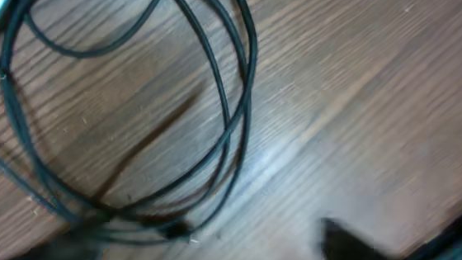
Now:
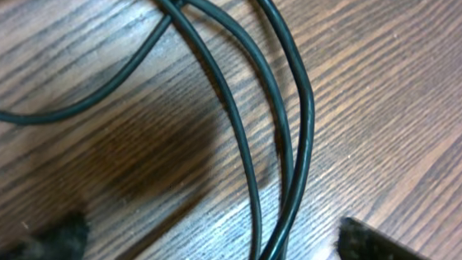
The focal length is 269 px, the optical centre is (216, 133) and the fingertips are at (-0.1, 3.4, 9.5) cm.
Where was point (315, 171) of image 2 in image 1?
[268, 92]
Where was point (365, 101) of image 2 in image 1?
[305, 43]
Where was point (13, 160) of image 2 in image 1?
[76, 80]
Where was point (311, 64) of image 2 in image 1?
[264, 16]
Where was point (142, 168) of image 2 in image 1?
[152, 86]
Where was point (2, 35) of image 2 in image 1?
[65, 2]
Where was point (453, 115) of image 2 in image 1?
[376, 53]
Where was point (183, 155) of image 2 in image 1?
[177, 78]
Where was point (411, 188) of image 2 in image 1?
[342, 107]
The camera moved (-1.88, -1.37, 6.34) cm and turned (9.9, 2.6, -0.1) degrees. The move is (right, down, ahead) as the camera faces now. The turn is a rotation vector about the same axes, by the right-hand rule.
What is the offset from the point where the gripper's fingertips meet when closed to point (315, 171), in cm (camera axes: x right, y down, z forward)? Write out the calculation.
In image 1: (268, 92)
Lens distortion: small
Corrected for the turn = (268, 92) rotated by (-9.9, -2.6, 0.1) degrees = (255, 139)
Shift in x = 255 - 315 = -60 px
Pixels from centre = 255 - 216 = 39 px
Depth = (focal length * move right - pixels from centre * move ahead) / shift = (269 * (-1.88) - 39 * 6.34) / (-60) = (-505.72 - 247.26) / (-60) = -752.98 / (-60) = 12.5 cm
Right of the camera = (x - centre x) * depth / focal length = (315 - 216) * 12.5 / 269 = 4.6 cm
Down from the camera = (y - centre y) * depth / focal length = (171 - 133) * 12.5 / 269 = 1.8 cm
From the fingertips = (right, down, depth) - fingertips = (4.6, 1.8, 12.5) - (-0.1, 3.4, 9.5) = (4.7, -1.6, 3.0) cm
Would the fingertips close on that exact spot? no
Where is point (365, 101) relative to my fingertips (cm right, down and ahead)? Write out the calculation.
In image 1: (305, 43)
Lens distortion: small
Corrected for the turn = (305, 43) rotated by (-9.9, -2.6, 0.1) degrees = (288, 93)
Shift in x = 288 - 365 = -77 px
Pixels from centre = 288 - 216 = 72 px
Depth = (focal length * move right - pixels from centre * move ahead) / shift = (269 * (-1.88) - 72 * 6.34) / (-77) = (-505.72 - 456.48) / (-77) = -962.2 / (-77) = 12.5 cm
Right of the camera = (x - centre x) * depth / focal length = (365 - 216) * 12.5 / 269 = 6.9 cm
Down from the camera = (y - centre y) * depth / focal length = (101 - 133) * 12.5 / 269 = -1.5 cm
From the fingertips = (right, down, depth) - fingertips = (6.9, -1.5, 12.5) - (-0.1, 3.4, 9.5) = (7.0, -4.9, 3.0) cm
Would the fingertips close on that exact spot? no
